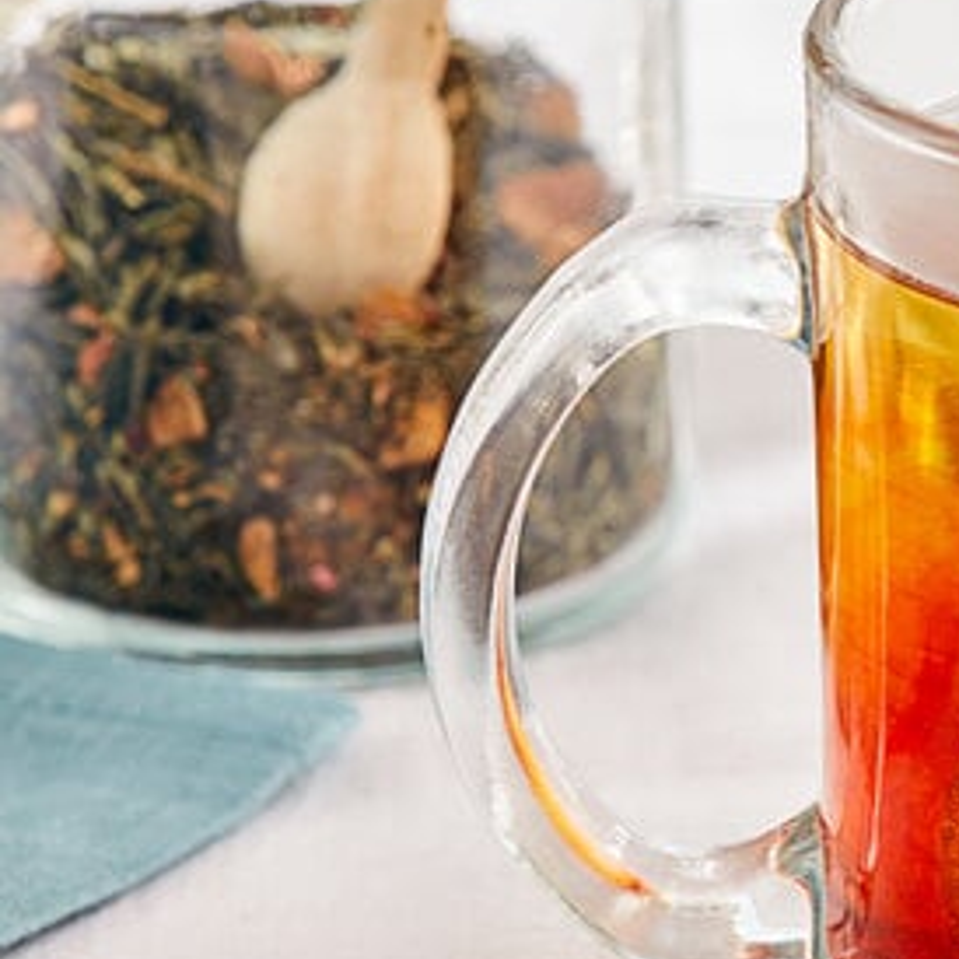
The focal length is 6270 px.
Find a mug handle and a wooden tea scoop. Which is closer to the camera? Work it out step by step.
Mug handle: pixel (484, 593), depth ≈ 56.8 cm
Wooden tea scoop: pixel (372, 120), depth ≈ 65.4 cm
Comparison: 56.8 < 65.4
Answer: mug handle
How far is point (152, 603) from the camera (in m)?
0.661
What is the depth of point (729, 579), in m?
0.687
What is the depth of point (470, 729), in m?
0.570
